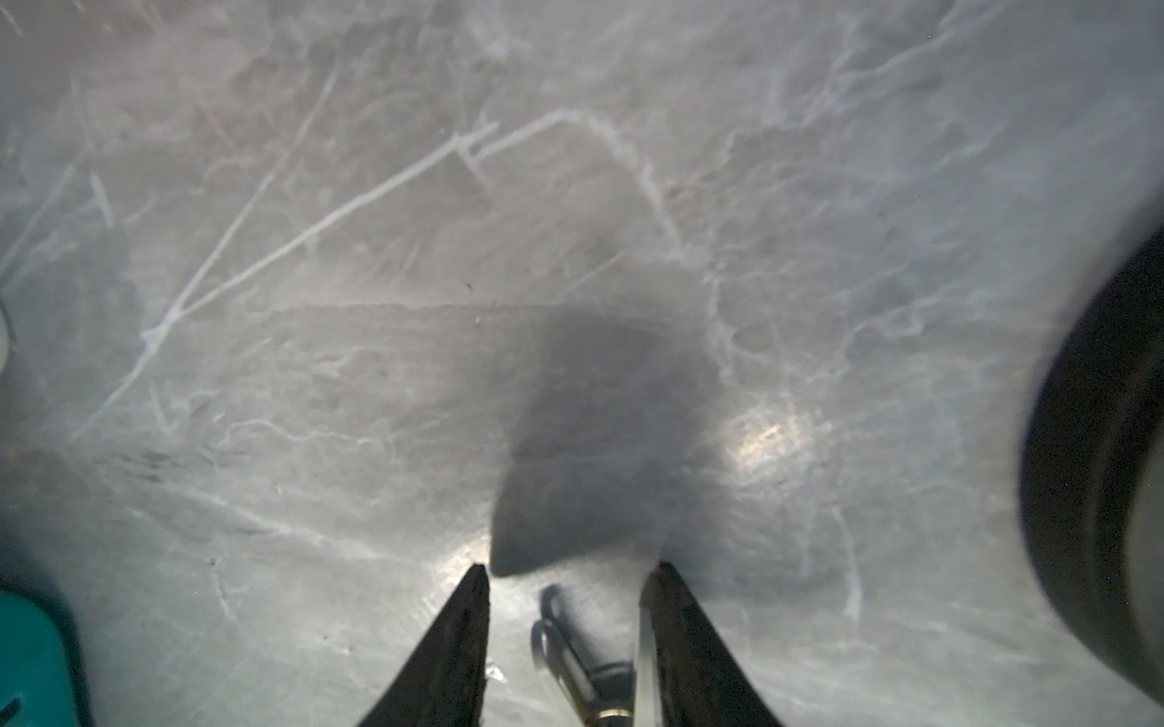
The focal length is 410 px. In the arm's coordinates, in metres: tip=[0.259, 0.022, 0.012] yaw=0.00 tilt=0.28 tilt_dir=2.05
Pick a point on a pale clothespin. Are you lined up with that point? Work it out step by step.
Pale clothespin: pixel (567, 654)
Going straight down, the gripper lands at: (574, 573)
Gap right in the picture ≈ -0.001 m
Gap up in the picture ≈ -0.023 m
Picture right, in the arm's axes = (cos(yaw), sin(yaw)) = (cos(0.00), sin(0.00)) = (1.000, 0.000)
Picture up, in the arm's axes = (-sin(yaw), cos(yaw)) = (0.000, 1.000)
Move = gap right × picture right + gap up × picture up = -0.001 × (1.000, 0.000) + (-0.023) × (0.000, 1.000) = (-0.001, -0.023) m
Target = tip + move = (0.259, 0.022) + (-0.001, -0.023) = (0.258, -0.001) m
Length of the move = √((-0.001)² + (-0.023)²) = 0.023 m
Lined up (within 0.02 m)? 0.023 ≥ 0.02, so no
